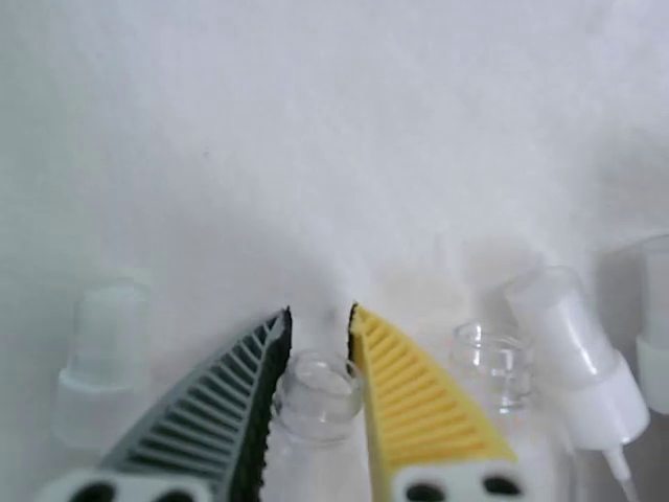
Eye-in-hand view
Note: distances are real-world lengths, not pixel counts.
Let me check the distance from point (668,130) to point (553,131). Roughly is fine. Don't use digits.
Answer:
Three centimetres.
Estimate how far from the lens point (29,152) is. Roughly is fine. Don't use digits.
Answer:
Twelve centimetres.
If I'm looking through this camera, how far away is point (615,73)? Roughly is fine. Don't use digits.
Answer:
Twelve centimetres.
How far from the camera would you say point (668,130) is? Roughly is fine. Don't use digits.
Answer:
Twelve centimetres.
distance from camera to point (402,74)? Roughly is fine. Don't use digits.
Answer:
Twelve centimetres.
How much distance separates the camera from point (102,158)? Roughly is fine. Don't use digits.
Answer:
Twelve centimetres.
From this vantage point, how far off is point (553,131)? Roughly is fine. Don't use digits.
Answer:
Twelve centimetres.
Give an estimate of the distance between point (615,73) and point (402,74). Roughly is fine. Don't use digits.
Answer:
Five centimetres.
